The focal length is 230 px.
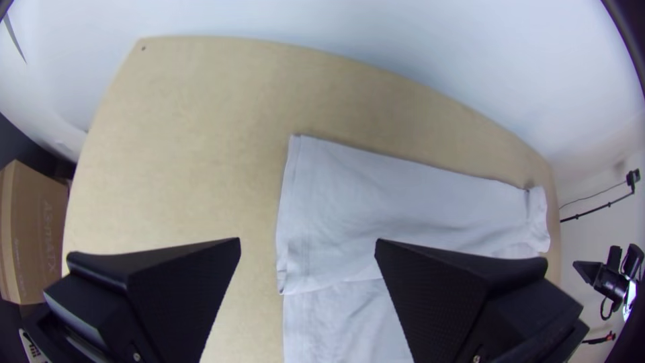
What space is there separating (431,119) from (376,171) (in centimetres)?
15.2

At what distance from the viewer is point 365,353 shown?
0.197 metres

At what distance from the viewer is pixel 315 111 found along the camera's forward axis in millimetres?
263

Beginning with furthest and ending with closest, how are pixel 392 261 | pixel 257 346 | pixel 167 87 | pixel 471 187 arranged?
pixel 471 187
pixel 167 87
pixel 257 346
pixel 392 261

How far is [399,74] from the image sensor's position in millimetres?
328

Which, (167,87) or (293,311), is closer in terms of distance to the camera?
(293,311)

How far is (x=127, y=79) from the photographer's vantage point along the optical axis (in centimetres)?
21.4

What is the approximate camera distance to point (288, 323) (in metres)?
0.192

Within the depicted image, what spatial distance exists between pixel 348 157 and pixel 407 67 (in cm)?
22.1

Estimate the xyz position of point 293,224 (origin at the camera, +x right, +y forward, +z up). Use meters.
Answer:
(-0.013, 0.221, -0.039)

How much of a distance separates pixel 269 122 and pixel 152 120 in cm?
13.7

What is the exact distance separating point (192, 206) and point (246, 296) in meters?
0.098

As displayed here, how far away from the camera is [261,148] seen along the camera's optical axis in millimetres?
234

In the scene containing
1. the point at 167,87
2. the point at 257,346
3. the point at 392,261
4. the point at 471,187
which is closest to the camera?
the point at 392,261

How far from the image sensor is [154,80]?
223 millimetres

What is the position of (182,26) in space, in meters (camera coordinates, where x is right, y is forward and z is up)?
(-0.181, 0.241, 0.228)

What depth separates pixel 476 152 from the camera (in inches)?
13.07

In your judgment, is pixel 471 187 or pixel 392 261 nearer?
pixel 392 261

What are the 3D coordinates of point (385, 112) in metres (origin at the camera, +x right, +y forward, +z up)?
(0.105, 0.292, 0.097)

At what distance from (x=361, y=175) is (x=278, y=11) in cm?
23.9

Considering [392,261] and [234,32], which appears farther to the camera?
[234,32]

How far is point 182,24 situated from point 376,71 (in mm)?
300

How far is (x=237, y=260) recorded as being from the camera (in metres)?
0.104
